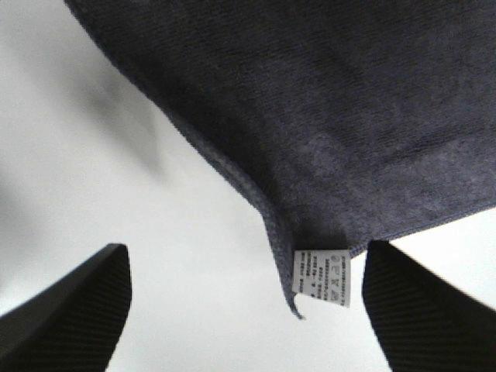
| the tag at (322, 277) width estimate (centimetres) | 2.5 |
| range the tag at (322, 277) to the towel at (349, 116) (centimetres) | 7.4 |
